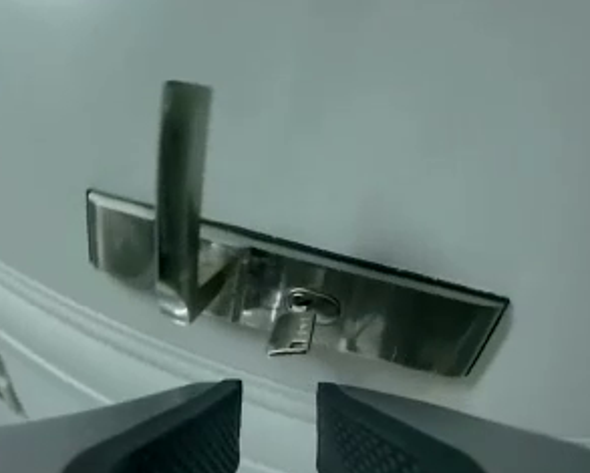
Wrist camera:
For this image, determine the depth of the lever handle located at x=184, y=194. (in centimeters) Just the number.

13.5

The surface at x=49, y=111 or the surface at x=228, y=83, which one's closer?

surface at x=228, y=83

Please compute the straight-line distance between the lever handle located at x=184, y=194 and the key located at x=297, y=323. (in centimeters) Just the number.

10.9

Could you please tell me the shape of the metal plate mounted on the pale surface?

The metal plate is a long rectangle.

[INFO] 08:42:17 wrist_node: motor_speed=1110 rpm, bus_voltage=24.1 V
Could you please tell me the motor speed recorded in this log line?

The recorded motor speed is 1110 rpm.

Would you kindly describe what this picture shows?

A shiny metal lever handle on a backplate, with a key in its lock, is fixed to a pale door, and two dark gripper fingers are visible at the bottom edge.

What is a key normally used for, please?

Locking and unlocking things.

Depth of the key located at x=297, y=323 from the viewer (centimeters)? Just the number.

19.4

